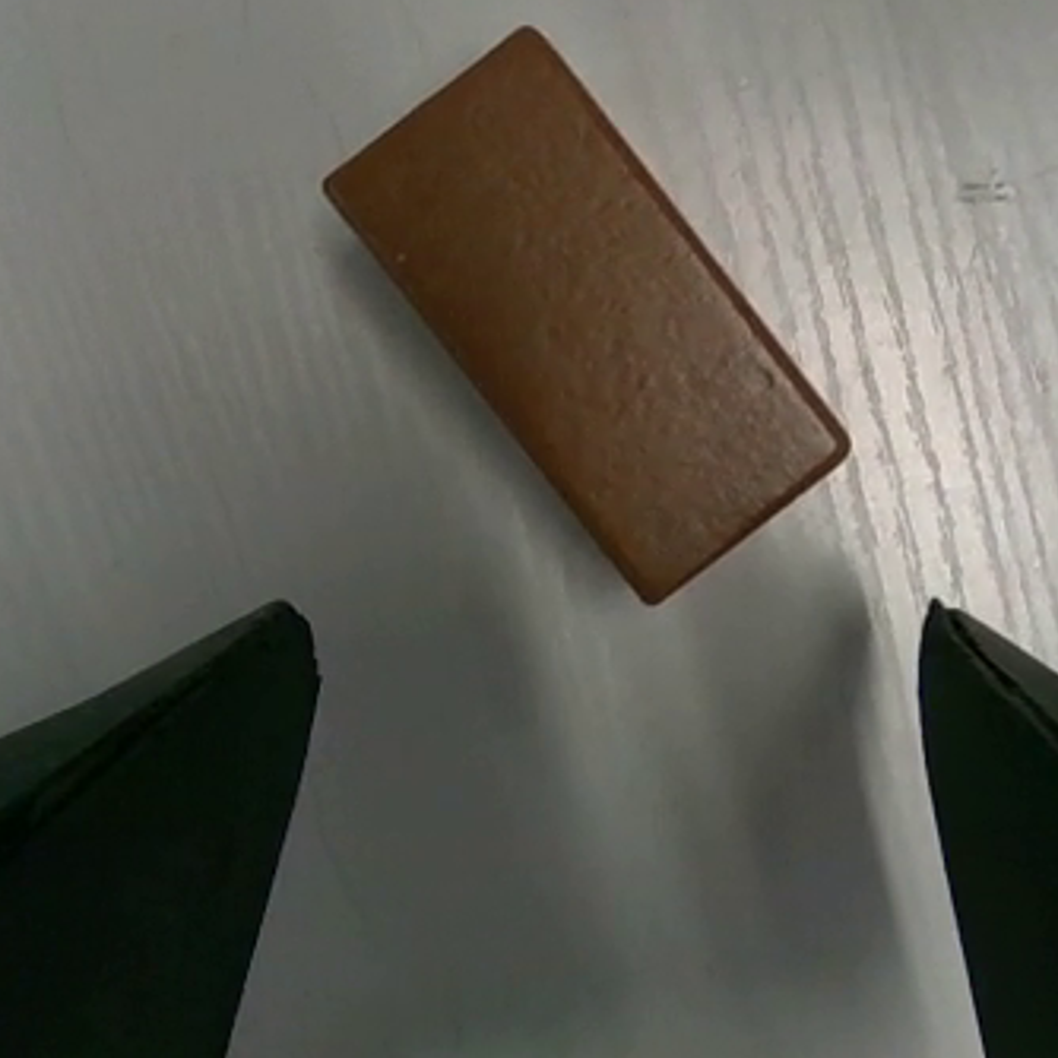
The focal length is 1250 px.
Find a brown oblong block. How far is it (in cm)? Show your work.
Position in the image: (587, 305)
Edges: (423, 101), (756, 529)
Size in the image = √((756 - 423)² + (529 - 101)²) = 542 px
True size ≈ 5.9 cm
Depth = focal length · true size / size in the image = 1250 · 5.9 / 542 = 13.6 cm
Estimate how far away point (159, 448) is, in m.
0.163
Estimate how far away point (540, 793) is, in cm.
16.8
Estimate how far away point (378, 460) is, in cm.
16.5
